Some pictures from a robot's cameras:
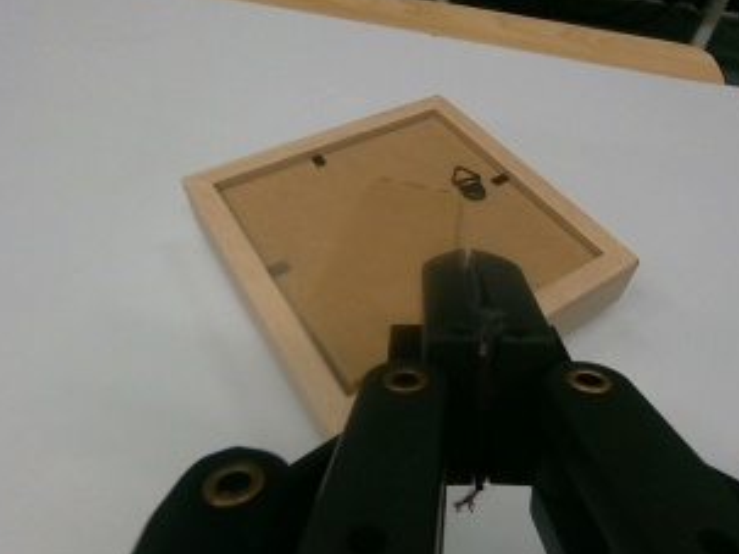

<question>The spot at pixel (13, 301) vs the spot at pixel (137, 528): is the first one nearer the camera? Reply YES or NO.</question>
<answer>NO</answer>
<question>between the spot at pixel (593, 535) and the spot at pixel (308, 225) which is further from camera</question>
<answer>the spot at pixel (308, 225)</answer>
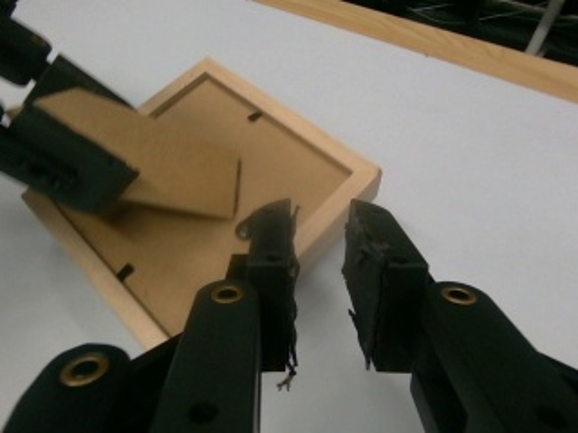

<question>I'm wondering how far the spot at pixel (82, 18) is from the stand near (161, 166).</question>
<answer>32.5 cm</answer>
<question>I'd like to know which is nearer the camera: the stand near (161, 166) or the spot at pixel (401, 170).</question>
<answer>the stand near (161, 166)</answer>
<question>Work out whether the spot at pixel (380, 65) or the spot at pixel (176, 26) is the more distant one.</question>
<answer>the spot at pixel (176, 26)</answer>
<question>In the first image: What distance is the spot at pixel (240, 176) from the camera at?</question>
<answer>20.8 cm</answer>
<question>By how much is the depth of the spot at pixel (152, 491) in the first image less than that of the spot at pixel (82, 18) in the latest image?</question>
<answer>22.3 cm</answer>
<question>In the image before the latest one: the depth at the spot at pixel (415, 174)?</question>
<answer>21.4 cm</answer>
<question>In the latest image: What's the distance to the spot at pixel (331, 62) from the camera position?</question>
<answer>32.7 cm</answer>
